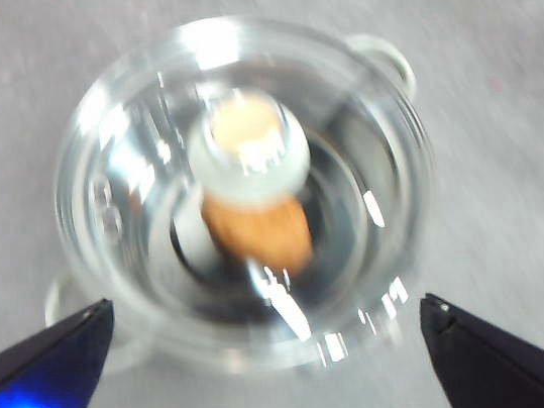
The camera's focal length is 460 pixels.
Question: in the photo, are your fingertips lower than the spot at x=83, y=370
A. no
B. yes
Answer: A

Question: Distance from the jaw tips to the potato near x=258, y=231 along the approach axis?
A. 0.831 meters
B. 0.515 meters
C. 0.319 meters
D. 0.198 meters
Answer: D

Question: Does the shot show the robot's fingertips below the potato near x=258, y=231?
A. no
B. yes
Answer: B

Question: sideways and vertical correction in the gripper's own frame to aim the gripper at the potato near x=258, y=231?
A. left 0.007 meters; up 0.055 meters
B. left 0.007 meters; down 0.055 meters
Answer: B

